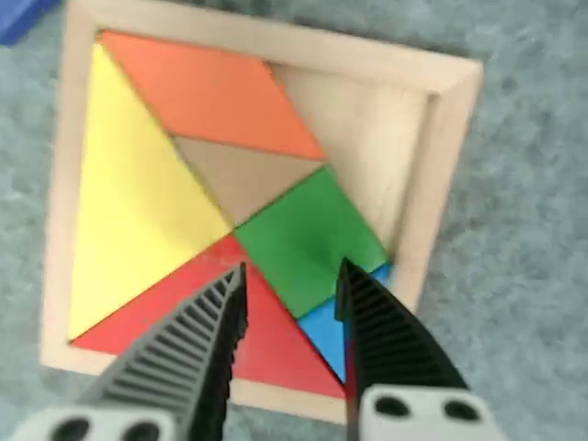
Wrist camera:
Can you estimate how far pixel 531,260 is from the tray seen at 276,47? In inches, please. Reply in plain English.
In the real scene, the tray seen at 276,47 and pixel 531,260 are separated by 3.8 in, point to point.
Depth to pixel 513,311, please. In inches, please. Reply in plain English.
The z-distance from the camera to pixel 513,311 is 5.1 in.
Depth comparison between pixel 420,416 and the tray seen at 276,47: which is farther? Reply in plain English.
Seen from the camera, of pixel 420,416 and the tray seen at 276,47 the further one is the tray seen at 276,47.
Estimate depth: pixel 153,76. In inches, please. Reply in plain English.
From where the picture was taken, pixel 153,76 is about 4.7 in away.
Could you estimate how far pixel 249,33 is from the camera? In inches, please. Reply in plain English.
The depth of pixel 249,33 is 4.4 in.
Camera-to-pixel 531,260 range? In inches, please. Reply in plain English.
The z-distance from the camera to pixel 531,260 is 4.9 in.
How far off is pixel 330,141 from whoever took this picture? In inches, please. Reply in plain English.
The distance between the camera and pixel 330,141 comes out to 4.7 in.
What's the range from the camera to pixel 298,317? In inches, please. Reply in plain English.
In camera coordinates, pixel 298,317 has a depth of 5.2 in.
